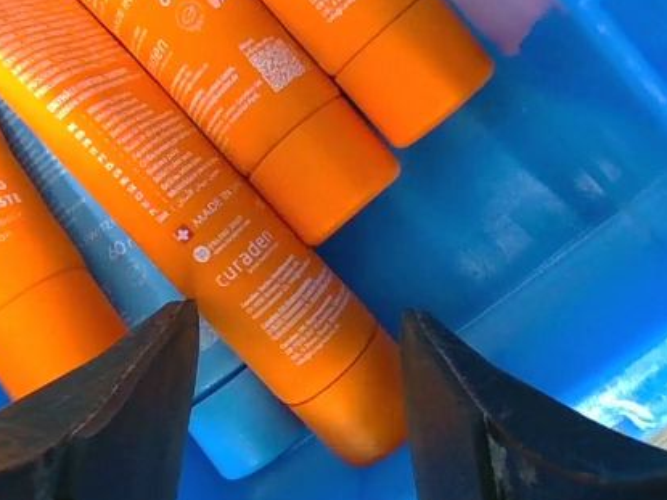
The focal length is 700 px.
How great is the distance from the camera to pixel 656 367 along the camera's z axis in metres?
0.12

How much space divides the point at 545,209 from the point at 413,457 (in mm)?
70

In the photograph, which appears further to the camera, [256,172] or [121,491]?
[256,172]

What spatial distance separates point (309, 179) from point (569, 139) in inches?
2.31

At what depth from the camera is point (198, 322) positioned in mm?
150

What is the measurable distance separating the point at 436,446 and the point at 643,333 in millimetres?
43

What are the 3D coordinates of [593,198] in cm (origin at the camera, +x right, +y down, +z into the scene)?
(5.8, -1.2, 15.8)

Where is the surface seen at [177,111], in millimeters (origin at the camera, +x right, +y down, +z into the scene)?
(-34, -30, 148)

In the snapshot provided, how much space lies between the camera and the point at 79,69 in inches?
5.55

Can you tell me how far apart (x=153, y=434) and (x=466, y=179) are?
0.10m

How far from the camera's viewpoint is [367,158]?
0.481 ft

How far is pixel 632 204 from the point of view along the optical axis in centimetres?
14.8

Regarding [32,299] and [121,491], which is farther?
[32,299]

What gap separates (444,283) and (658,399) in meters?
0.06

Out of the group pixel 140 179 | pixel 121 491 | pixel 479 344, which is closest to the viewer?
pixel 121 491

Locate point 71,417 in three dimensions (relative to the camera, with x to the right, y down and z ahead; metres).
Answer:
(-0.032, 0.021, 0.085)

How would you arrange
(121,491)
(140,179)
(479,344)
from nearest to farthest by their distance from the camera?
(121,491), (140,179), (479,344)

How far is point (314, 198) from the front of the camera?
0.14 m

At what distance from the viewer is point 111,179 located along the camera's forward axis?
0.14 m

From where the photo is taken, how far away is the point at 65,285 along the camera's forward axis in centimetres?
15.3

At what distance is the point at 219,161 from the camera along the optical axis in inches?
5.79

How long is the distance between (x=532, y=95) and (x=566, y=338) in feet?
0.18
